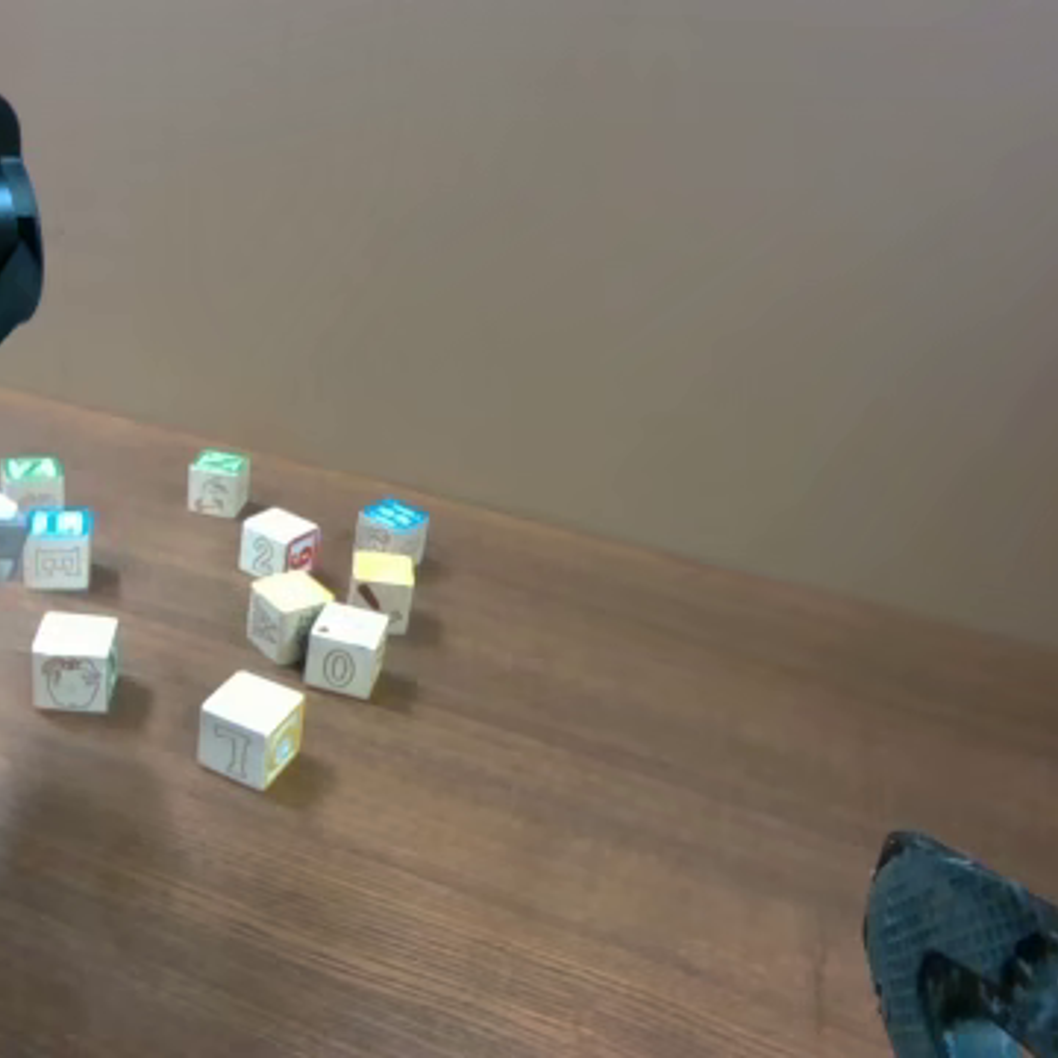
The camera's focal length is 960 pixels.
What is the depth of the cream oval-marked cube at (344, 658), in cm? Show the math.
Real size ≈ 3.8 cm
Endpoints: (336, 692), (356, 609)
Size in pixels = √((356 − 336)² + (692 − 609)²) = 85 px
Distance from the camera = focal length × real size ÷ size in pixels = 960 × 3.8 ÷ 85 = 42.9 cm
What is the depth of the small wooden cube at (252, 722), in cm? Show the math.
Real size ≈ 3.9 cm
Endpoints: (232, 777), (268, 680)
Size in pixels = √((268 − 232)² + (777 − 680)²) = 103 px
Distance from the camera = focal length × real size ÷ size in pixels = 960 × 3.9 ÷ 103 = 36.3 cm
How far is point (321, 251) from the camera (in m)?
0.61
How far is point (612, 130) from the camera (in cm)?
53.6
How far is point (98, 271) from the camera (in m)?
0.66
